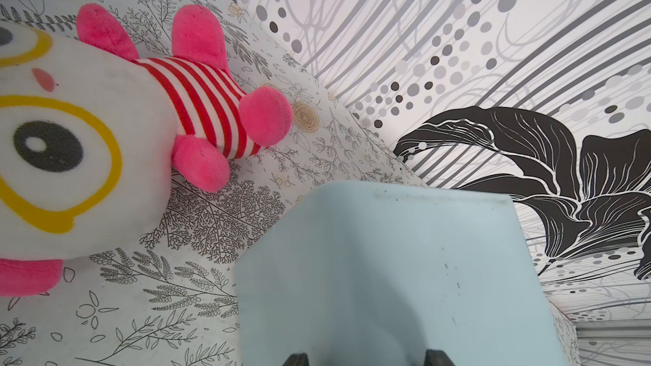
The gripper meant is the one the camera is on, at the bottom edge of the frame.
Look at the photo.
(1) gripper has to go right for the plush toy? Answer yes or no.
Solution: no
(2) If we only count the gripper's forward direction, how far is the plush toy from the fingertips in cm? No need to be exact.
Solution: 8
(3) How far above or below the gripper's pointing line does the plush toy sit in the in-hand camera in cm? No need to be exact.
Solution: up: 7
